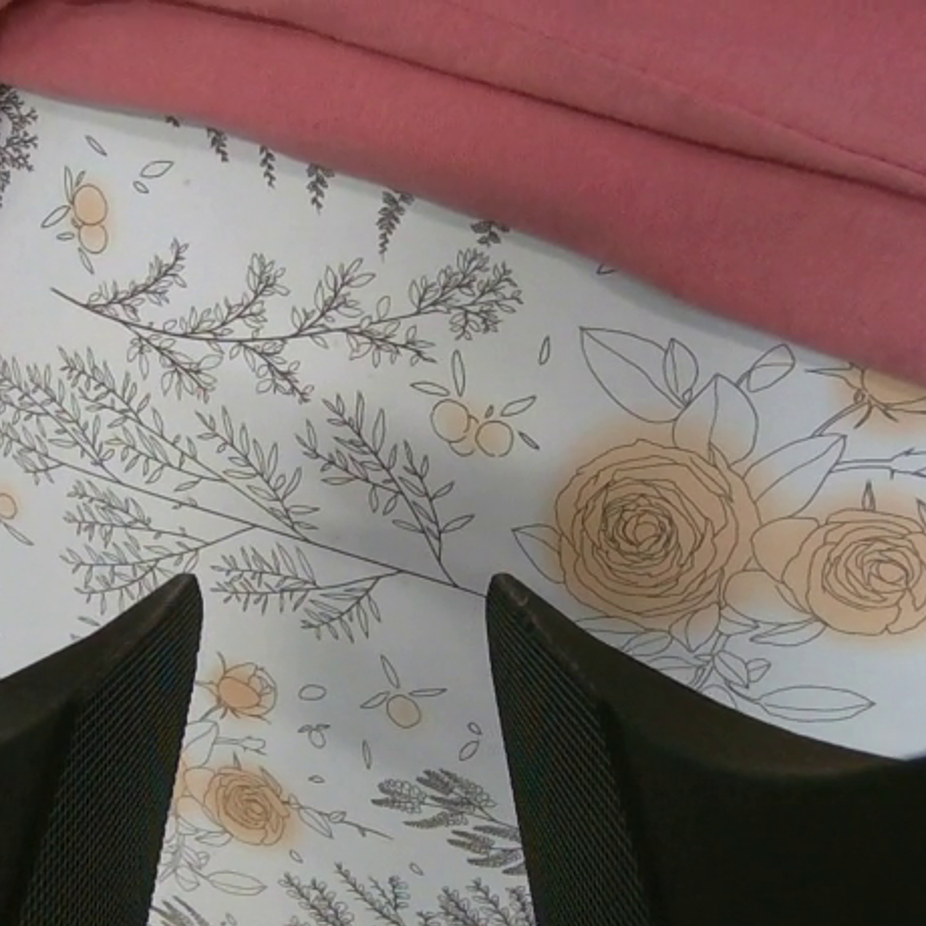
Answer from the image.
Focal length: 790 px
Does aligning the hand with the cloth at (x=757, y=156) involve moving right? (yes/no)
yes
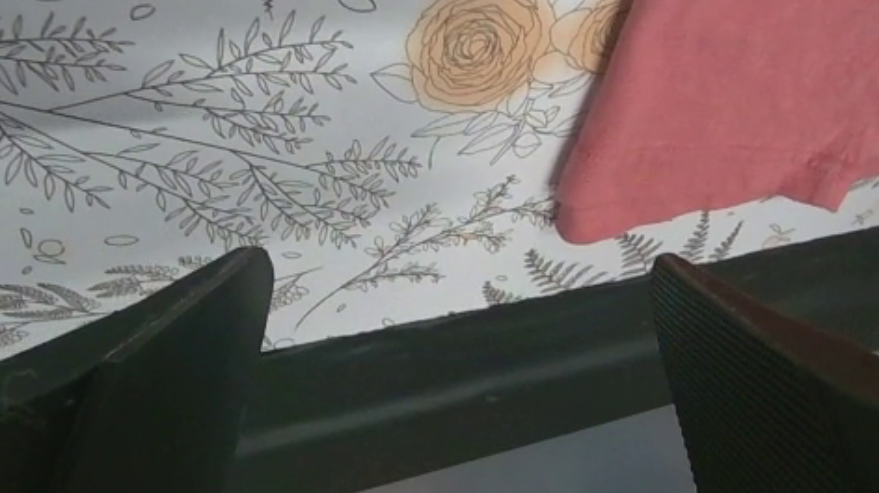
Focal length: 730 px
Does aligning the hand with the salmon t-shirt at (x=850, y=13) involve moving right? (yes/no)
yes
